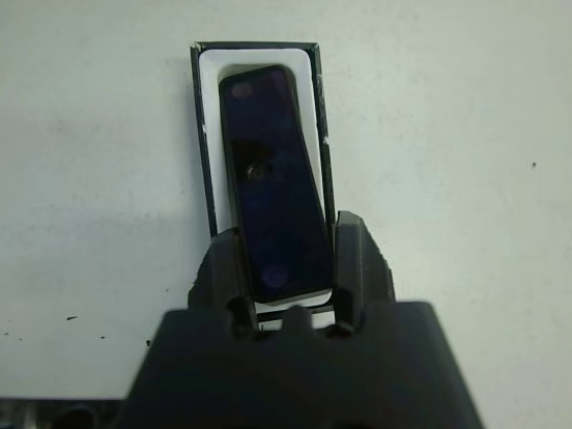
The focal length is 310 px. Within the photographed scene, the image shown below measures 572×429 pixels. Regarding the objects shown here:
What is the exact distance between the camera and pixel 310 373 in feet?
0.159

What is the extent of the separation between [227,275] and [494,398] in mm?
168

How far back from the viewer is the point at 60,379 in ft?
0.411

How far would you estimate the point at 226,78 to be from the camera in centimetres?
12.1

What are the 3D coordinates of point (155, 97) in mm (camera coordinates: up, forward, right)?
(49, 139, -55)

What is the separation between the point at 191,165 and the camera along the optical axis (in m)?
0.139

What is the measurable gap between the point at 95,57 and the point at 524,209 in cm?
22.1

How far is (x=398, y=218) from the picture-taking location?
0.497 ft

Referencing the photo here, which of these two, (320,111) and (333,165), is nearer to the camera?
(320,111)

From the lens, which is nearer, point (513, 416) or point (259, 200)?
point (259, 200)

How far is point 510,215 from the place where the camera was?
16.1cm

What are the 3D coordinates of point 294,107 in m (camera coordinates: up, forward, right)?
(0.042, 0.124, 0.004)

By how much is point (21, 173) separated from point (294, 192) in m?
0.110

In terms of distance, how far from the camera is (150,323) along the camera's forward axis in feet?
0.432

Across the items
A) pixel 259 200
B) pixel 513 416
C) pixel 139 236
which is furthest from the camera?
pixel 513 416

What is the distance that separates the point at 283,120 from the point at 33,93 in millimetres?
102

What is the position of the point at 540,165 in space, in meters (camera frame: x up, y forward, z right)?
(0.028, 0.165, 0.142)

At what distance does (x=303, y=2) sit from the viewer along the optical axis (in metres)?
0.151

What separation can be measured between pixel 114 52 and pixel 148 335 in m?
0.120

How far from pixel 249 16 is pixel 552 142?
6.90 inches

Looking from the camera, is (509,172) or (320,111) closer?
(320,111)

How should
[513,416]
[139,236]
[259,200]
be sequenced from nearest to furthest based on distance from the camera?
[259,200] < [139,236] < [513,416]

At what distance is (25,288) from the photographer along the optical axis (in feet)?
0.414
